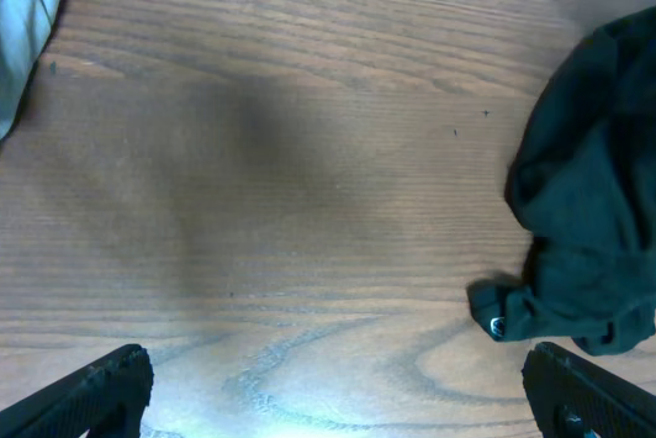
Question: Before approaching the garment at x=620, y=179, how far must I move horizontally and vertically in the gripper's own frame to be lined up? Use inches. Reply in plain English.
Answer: To line the gripper up with the garment at x=620, y=179 in its own frame, it should move 8.8 inches to the right and 1.4 inches down.

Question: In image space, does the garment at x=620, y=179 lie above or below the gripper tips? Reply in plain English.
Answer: The garment at x=620, y=179 appears above the gripper tips in the picture.

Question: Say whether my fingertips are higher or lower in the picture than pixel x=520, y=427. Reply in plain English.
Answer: The fingertips are higher in the picture.

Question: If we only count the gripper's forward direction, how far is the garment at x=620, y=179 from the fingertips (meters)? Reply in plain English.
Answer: The fingertips would draw even with the garment at x=620, y=179 after a forward move of 0.230 meters.

